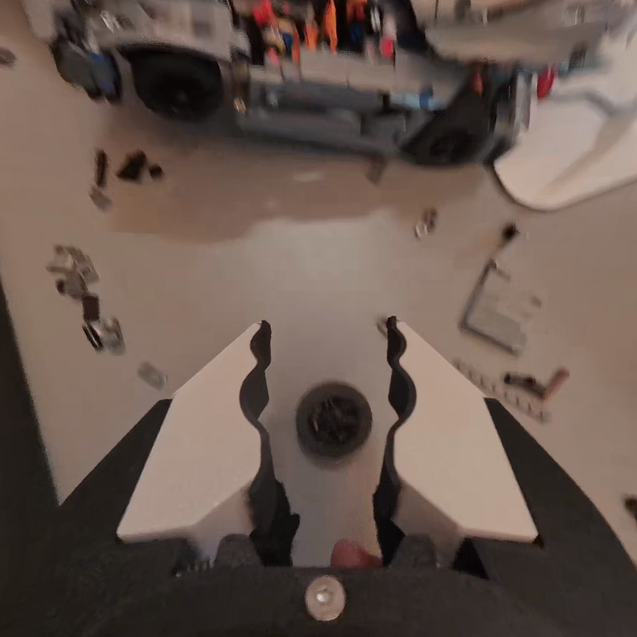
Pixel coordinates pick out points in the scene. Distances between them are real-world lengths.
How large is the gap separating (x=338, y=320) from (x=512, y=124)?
0.513 feet

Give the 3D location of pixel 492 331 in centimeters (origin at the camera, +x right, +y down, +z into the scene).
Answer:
(10.6, 1.0, 20.9)

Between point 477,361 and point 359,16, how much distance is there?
0.667ft

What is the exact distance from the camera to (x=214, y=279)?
8.95 inches

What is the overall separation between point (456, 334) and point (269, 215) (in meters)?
0.144

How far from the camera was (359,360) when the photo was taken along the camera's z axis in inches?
8.38

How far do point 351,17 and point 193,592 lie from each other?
10.26 inches

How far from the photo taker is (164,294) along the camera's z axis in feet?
0.736

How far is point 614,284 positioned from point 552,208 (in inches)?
2.54

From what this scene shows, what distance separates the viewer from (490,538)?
0.056 meters

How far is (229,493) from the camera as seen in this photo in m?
0.064

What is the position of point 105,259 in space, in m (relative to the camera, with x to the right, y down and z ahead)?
(-0.134, -0.035, 0.231)

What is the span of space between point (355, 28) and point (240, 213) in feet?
0.389

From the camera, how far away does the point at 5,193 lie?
243 mm

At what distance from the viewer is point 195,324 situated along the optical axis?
21.9cm

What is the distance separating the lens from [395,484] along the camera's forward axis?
67 millimetres

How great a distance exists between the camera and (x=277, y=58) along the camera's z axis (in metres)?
0.209

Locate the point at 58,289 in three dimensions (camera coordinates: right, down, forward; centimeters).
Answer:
(-15.7, -1.5, 22.1)
